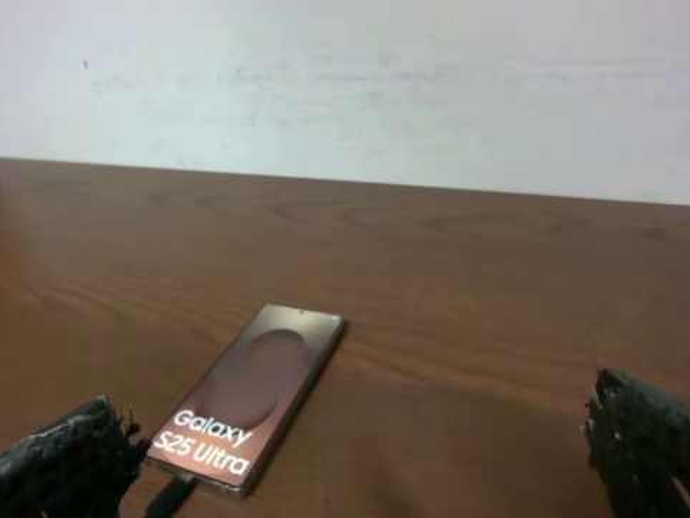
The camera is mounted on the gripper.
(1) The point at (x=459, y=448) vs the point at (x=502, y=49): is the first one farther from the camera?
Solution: Nope
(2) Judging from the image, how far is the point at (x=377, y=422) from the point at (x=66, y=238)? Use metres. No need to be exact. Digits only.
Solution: 0.47
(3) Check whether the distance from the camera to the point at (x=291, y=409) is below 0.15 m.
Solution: Nope
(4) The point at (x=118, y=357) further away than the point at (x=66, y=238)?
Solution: Nope
